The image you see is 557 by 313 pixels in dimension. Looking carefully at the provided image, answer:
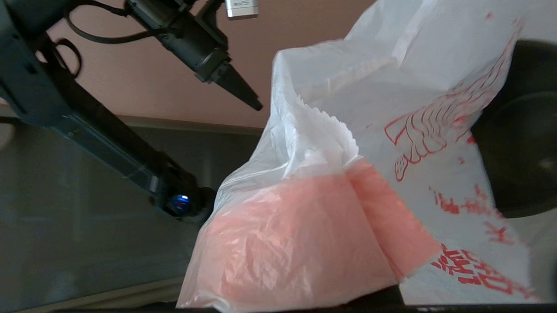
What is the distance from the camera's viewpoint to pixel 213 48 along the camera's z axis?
382 mm

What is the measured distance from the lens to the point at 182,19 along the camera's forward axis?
36.9 cm

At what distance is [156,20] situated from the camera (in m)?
0.360

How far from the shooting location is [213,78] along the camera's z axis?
1.285ft

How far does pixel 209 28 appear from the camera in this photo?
0.383m

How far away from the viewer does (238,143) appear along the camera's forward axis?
850 mm

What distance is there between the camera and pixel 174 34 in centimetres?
36.7
